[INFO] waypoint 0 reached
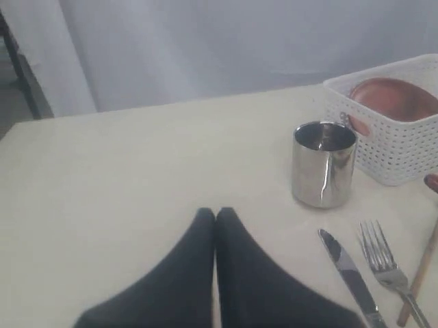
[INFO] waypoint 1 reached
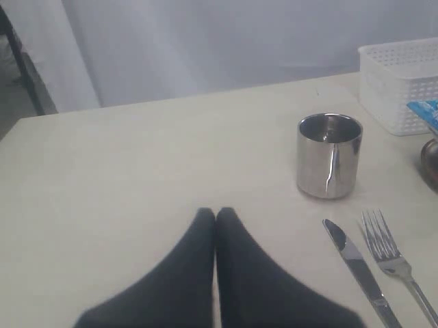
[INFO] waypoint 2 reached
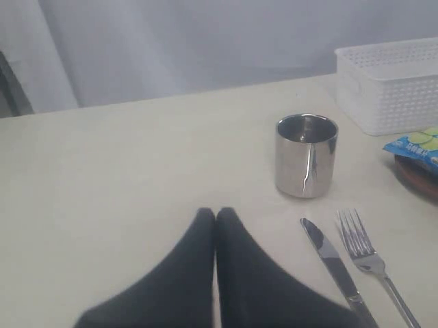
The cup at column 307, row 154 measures 2.4 inches across.
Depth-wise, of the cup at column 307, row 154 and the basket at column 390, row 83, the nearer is the cup.
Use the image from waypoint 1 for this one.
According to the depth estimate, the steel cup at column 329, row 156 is 13.3 inches from the camera.
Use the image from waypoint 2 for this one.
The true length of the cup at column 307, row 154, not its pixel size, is 3.7 inches.
